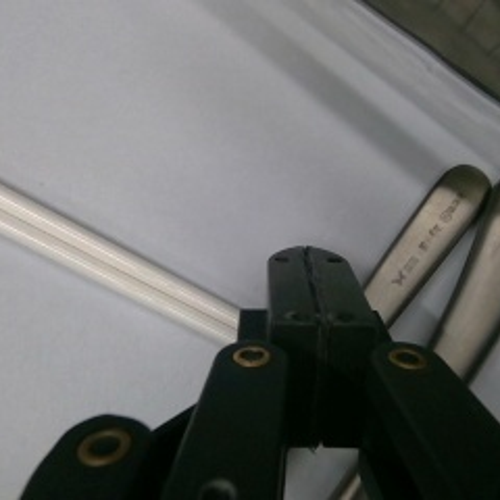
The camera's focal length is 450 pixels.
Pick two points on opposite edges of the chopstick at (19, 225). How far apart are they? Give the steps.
Physical size ~ 1.1 cm
Edge pixels: (13, 238), (32, 201)
Apparent size = sqrt((32 - 13)**2 + (238 - 201)**2) = 42 px
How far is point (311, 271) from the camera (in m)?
0.09
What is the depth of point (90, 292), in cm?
11.7
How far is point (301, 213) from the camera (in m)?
0.12
